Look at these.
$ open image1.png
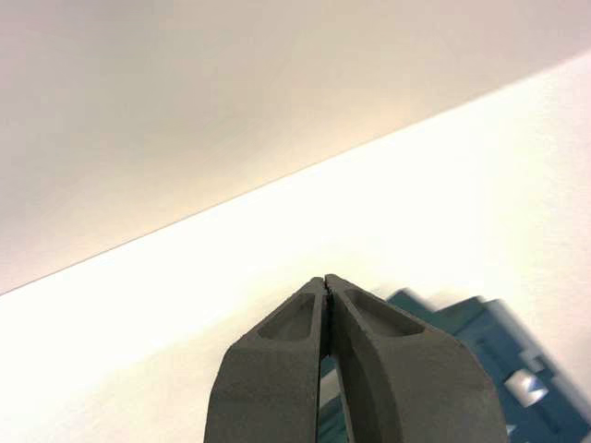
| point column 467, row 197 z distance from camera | 39.4 centimeters |
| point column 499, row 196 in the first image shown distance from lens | 39.6 centimeters |
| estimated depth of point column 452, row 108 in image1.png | 42.3 centimeters |
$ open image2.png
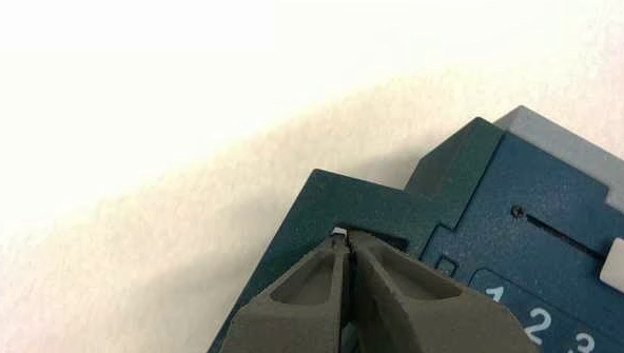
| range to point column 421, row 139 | 23.0 centimeters |
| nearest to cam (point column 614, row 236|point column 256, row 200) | point column 614, row 236 |
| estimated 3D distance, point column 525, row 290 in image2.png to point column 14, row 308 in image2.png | 22.2 centimeters |
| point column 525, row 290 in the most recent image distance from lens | 13.3 centimeters |
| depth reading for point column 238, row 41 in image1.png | 44.6 centimeters |
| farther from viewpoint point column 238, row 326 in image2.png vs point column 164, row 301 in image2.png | point column 164, row 301 in image2.png |
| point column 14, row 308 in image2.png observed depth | 21.6 centimeters |
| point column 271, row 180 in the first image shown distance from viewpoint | 38.9 centimeters |
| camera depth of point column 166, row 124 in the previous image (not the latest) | 41.0 centimeters |
